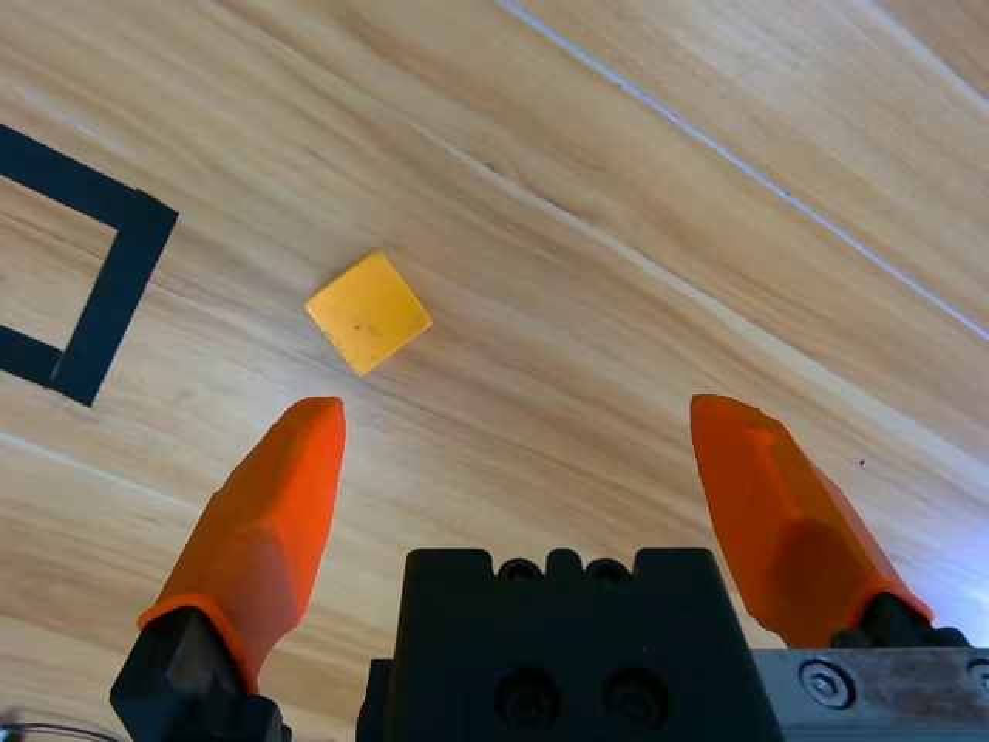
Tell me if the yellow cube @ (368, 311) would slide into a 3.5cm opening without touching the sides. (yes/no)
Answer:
no
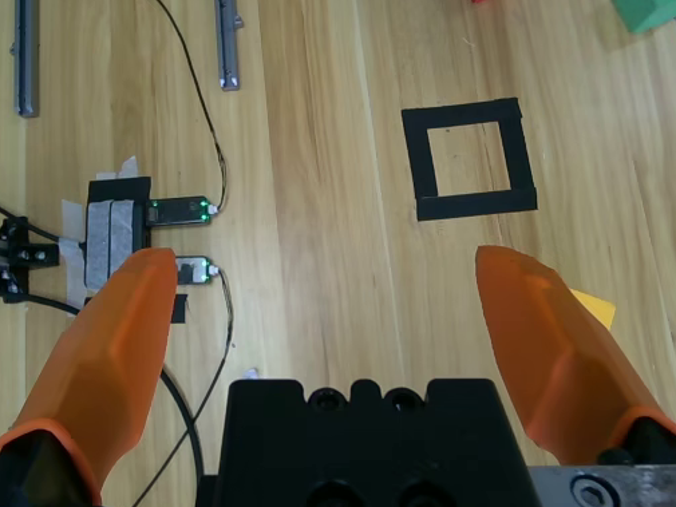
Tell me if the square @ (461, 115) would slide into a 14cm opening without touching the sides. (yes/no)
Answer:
yes
